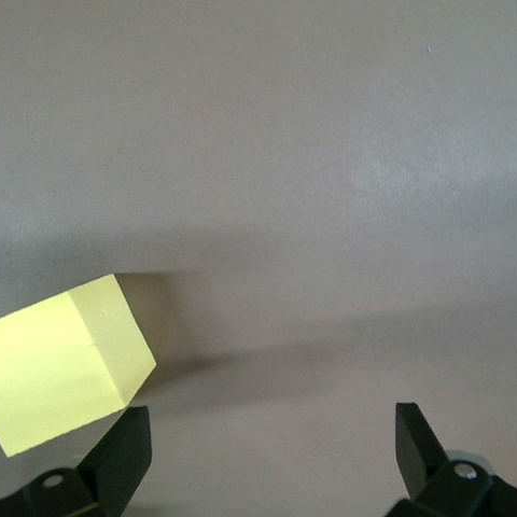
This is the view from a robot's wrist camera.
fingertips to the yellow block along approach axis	32 millimeters
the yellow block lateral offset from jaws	left: 99 millimeters
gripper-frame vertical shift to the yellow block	up: 9 millimeters
